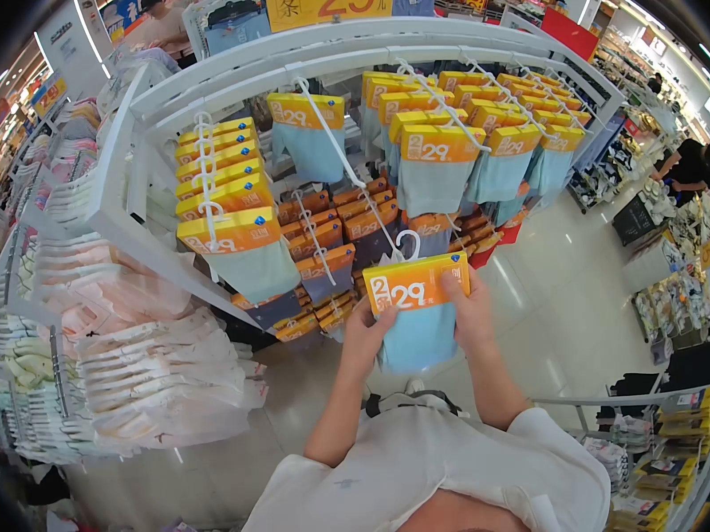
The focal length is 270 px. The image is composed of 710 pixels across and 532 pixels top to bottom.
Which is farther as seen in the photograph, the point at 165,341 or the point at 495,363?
the point at 165,341

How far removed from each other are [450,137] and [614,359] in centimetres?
288.5

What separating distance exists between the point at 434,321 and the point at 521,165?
42.3 cm

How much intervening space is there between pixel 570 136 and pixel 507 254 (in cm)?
149.8

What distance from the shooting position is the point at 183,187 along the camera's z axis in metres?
0.34

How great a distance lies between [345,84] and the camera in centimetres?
51.8

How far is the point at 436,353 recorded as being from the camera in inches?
15.12

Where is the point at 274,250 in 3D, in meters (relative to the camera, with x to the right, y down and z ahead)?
(-0.116, -0.023, 0.379)

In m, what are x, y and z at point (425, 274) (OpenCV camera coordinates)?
(0.089, 0.011, 0.339)

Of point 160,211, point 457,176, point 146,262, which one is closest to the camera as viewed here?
point 146,262

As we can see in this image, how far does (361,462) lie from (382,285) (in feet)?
0.78

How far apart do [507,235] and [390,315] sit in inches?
36.19

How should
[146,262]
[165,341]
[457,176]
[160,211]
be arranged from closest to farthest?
[146,262], [457,176], [165,341], [160,211]

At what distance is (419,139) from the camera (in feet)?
1.27

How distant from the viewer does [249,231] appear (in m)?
0.33

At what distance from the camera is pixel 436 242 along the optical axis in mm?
706

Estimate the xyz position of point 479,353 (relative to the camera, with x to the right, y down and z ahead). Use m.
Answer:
(0.170, 0.119, 0.333)

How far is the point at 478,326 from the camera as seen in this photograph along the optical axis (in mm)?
323

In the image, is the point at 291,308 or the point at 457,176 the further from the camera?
the point at 291,308

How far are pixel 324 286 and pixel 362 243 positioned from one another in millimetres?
150

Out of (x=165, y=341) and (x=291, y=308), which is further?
(x=291, y=308)

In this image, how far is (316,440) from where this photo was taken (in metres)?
0.37

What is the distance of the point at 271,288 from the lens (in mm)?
449
